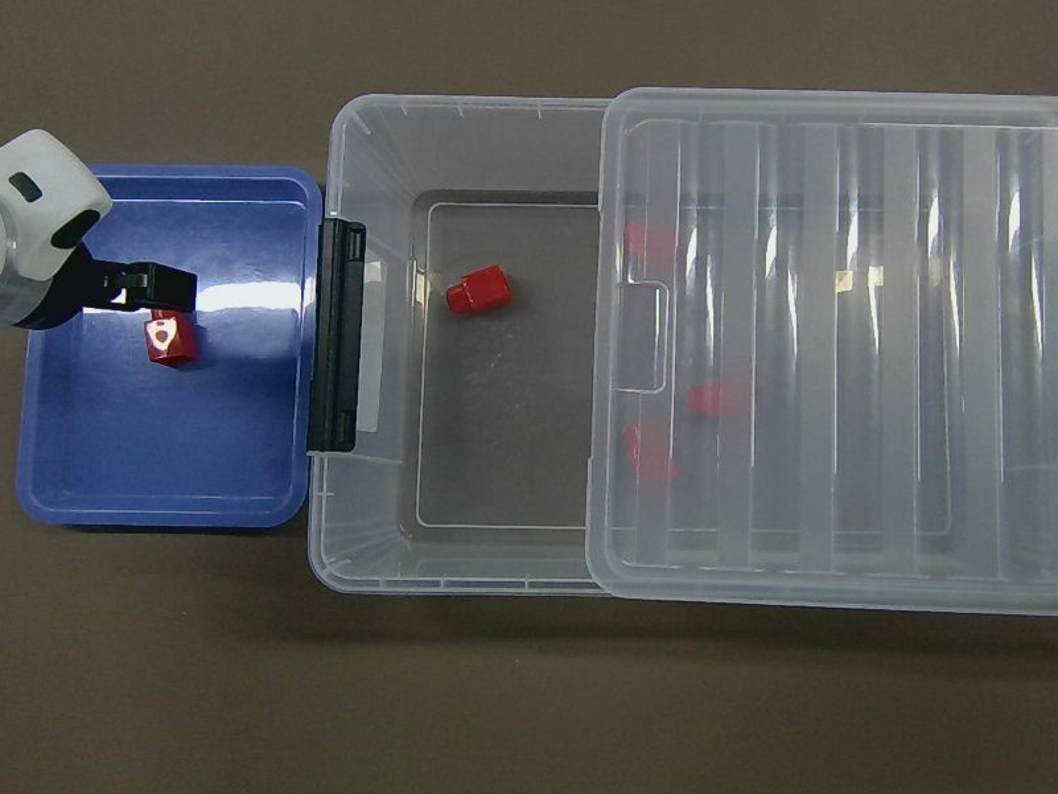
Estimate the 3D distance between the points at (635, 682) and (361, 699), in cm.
24.9
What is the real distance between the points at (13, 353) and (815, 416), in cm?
73.9
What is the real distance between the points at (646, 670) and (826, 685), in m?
0.163
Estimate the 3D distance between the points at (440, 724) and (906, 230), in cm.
58.6
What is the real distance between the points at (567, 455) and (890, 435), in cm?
30.3
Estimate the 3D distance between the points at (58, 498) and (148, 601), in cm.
12.6
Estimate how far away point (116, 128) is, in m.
0.882
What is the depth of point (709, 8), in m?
0.893
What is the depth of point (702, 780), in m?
0.813
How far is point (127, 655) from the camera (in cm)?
81.7
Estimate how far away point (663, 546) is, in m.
0.666
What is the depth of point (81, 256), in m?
0.606
